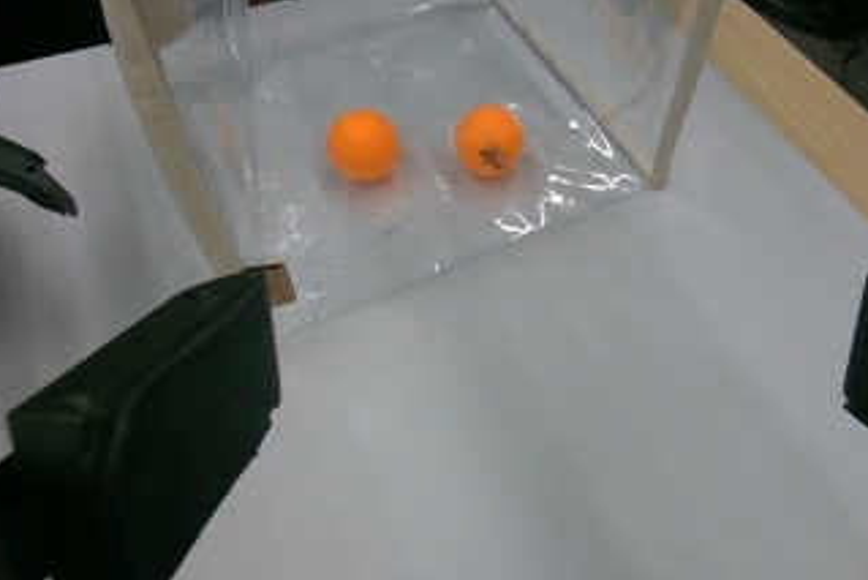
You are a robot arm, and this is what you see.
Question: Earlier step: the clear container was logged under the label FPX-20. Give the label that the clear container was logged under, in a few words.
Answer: FPX-20

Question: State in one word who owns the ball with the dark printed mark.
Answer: Unknown

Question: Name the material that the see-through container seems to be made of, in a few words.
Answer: Clear, flexible plastic

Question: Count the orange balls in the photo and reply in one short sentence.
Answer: There are two orange balls.

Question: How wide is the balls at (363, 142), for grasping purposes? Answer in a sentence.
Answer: I'd put it at 0.039m.

